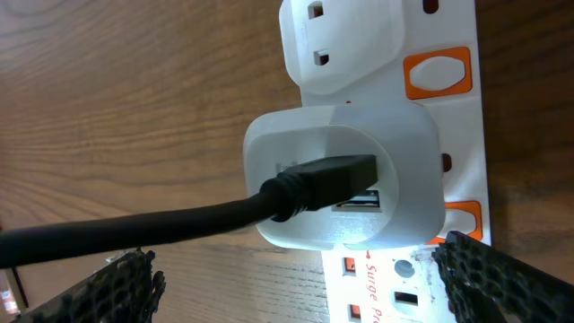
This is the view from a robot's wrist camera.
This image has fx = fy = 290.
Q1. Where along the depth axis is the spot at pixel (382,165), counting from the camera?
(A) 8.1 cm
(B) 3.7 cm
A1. (A) 8.1 cm

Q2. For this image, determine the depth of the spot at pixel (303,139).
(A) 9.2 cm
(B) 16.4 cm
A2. (A) 9.2 cm

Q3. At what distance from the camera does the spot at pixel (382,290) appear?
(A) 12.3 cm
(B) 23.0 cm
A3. (A) 12.3 cm

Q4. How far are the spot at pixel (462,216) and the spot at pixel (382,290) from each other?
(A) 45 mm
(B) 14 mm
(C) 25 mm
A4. (A) 45 mm

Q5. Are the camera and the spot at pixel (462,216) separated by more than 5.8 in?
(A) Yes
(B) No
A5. (B) No

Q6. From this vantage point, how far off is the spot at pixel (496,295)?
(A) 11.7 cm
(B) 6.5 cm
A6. (B) 6.5 cm

